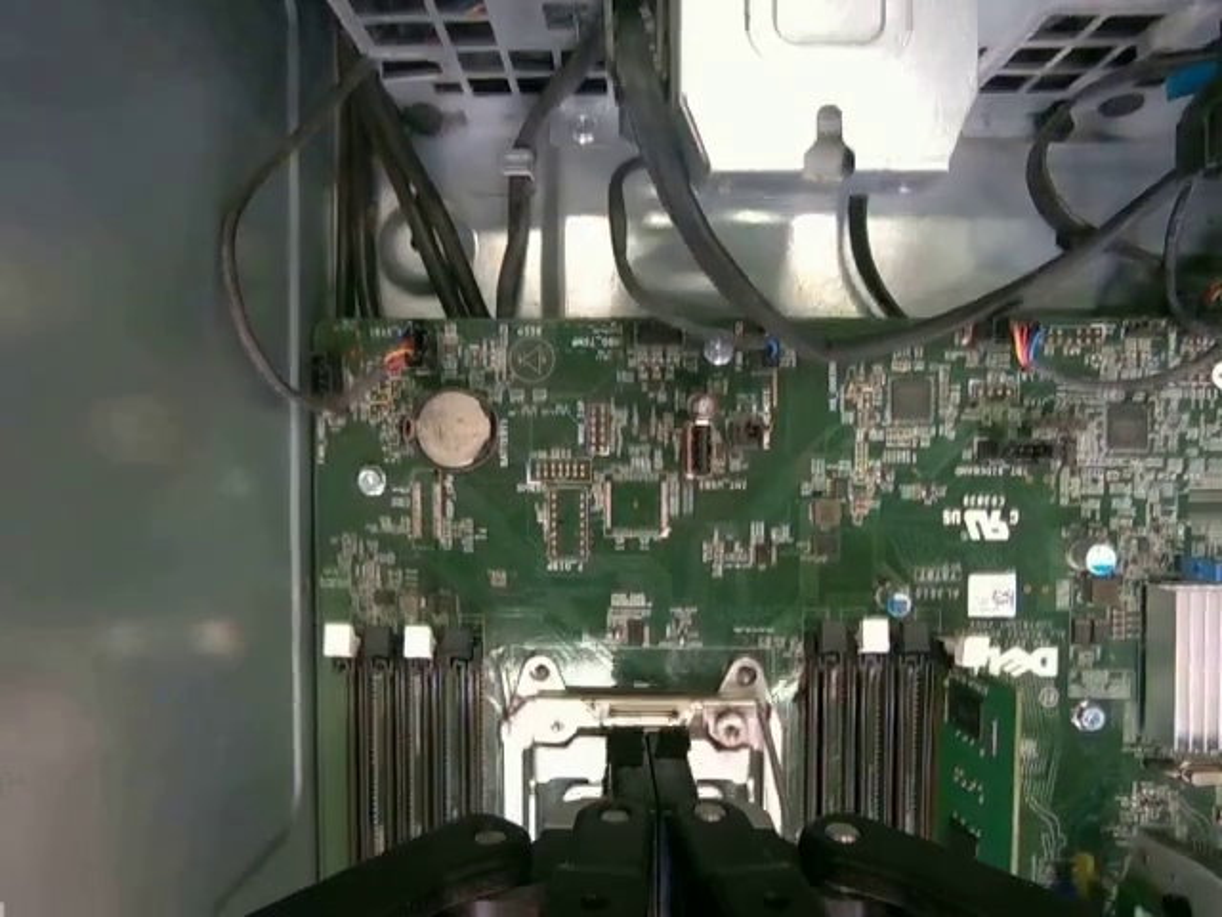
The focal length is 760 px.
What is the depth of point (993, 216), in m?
0.214
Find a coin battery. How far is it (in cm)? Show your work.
Pixel: (453, 426)
Opposite edges: (426, 400), (484, 458)
Size in pixels = sqrt((484 - 426)**2 + (458 - 400)**2) = 82 px
Real size ~ 2.2 cm
Depth = focal length * real size / size in pixels = 760 * 2.2 / 82 = 20.4 cm
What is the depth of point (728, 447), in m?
0.204
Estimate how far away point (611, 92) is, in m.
0.208
